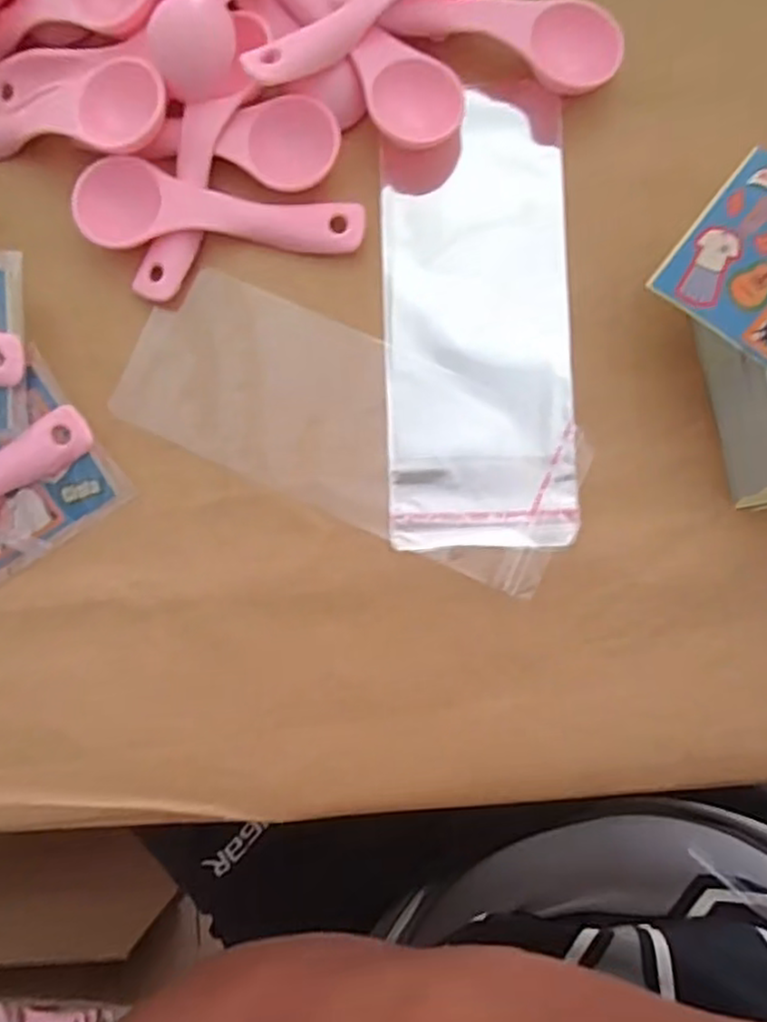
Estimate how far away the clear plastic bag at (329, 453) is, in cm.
25.7
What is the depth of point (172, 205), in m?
0.258
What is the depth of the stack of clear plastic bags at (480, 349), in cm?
26.4
